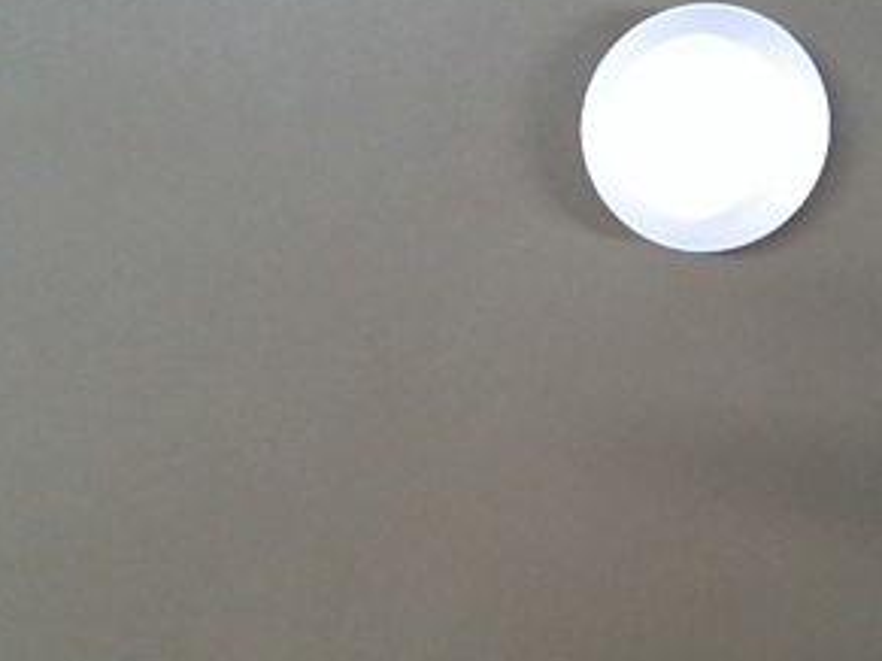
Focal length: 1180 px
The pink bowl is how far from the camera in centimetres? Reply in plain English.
The depth is 60.6 cm.
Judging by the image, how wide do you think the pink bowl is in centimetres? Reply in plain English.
12.5 cm
